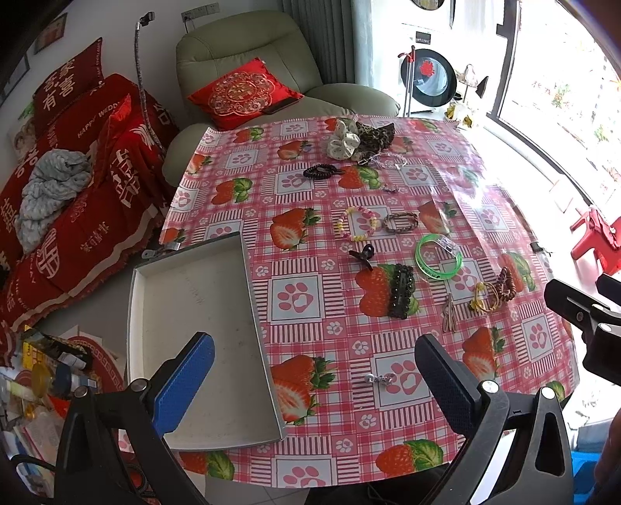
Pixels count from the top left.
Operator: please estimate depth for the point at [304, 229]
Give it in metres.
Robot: 0.386 m
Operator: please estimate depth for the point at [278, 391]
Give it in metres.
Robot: 0.262 m
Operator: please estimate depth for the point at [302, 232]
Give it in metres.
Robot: 0.383 m
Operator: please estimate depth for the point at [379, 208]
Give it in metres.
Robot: 0.399 m
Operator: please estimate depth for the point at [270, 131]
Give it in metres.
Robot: 0.585 m
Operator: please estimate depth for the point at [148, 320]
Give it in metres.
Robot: 0.315 m
